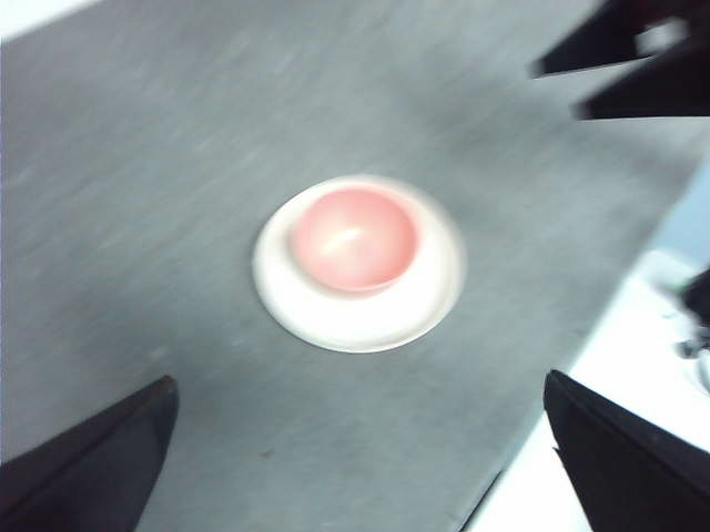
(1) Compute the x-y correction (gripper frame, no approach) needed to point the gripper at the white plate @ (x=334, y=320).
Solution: left: 2.9 cm / down: 14.6 cm
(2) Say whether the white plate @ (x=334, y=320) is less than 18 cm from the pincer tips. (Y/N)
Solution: N
